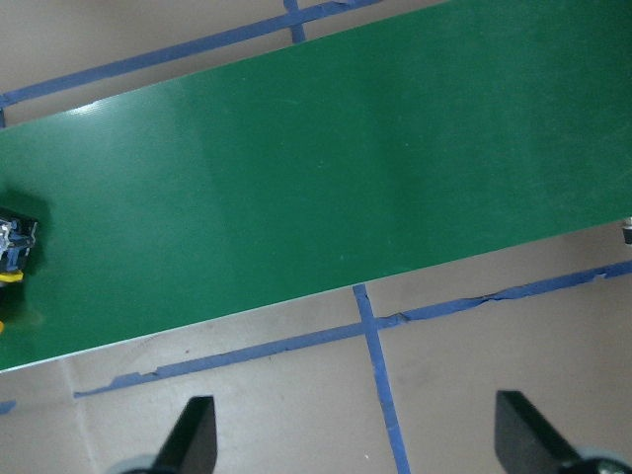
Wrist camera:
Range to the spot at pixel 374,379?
Close to 36.6 cm.
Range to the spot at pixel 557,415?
Close to 36.2 cm.
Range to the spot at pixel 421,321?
Close to 36.0 cm.
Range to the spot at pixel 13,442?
Close to 38.6 cm.
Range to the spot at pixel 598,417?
Close to 36.0 cm.
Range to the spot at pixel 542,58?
Close to 27.1 cm.
